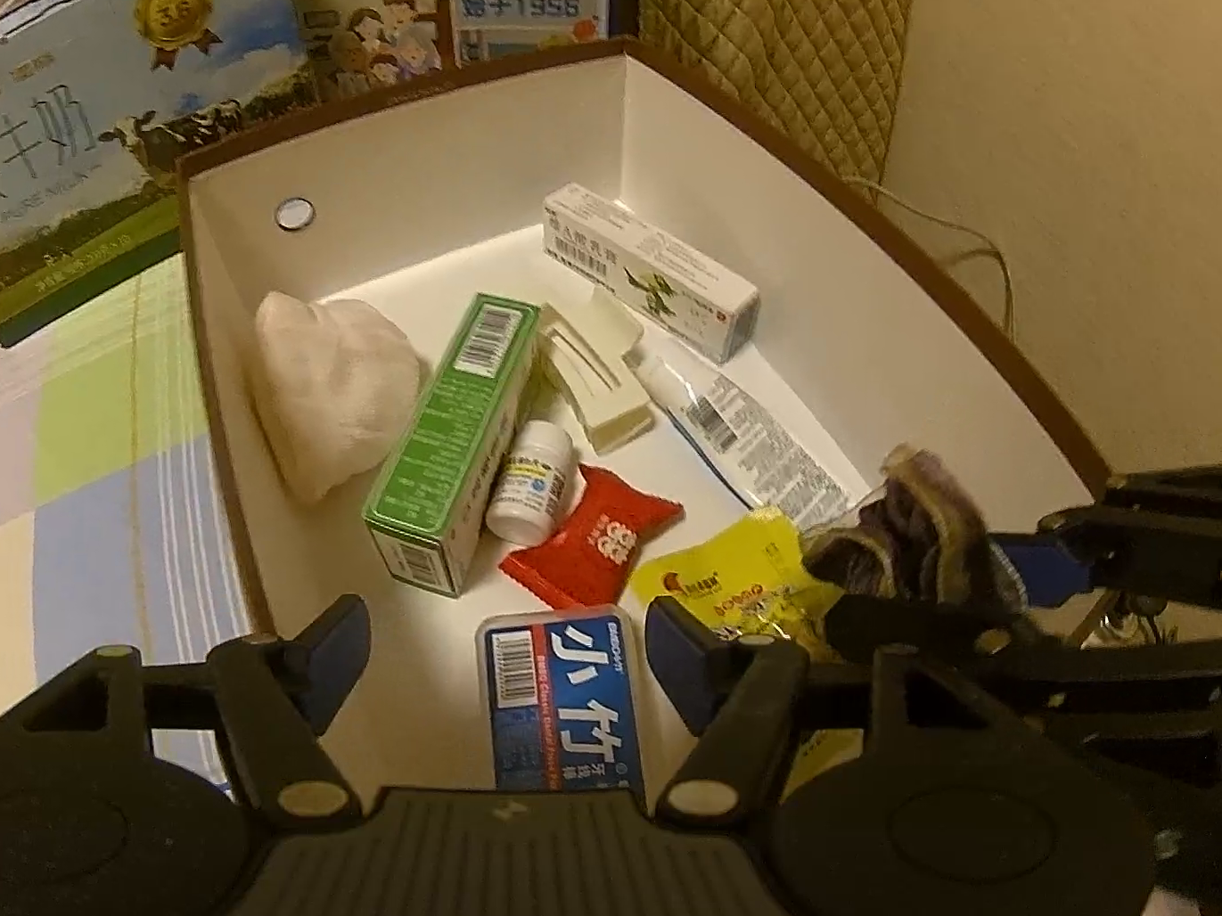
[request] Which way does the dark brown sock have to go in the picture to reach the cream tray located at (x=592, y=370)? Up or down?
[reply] up
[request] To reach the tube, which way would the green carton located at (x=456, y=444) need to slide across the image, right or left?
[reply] right
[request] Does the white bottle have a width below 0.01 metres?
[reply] no
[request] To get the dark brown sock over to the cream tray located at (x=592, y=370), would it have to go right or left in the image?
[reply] left
